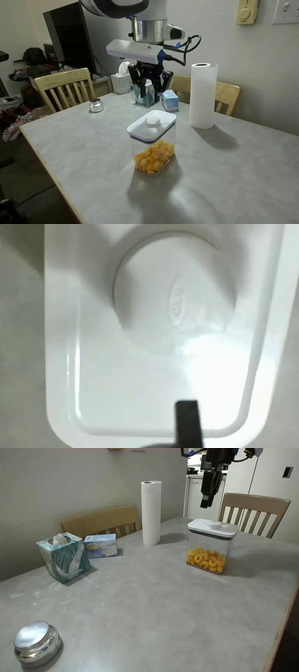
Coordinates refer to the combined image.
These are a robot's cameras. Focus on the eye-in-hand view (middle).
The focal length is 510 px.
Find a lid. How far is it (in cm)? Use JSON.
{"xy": [136, 397], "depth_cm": 23.9}
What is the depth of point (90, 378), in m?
0.231
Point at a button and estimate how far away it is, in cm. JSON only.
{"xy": [175, 293], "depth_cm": 21.8}
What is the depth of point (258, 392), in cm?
24.8
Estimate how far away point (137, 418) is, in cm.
24.4
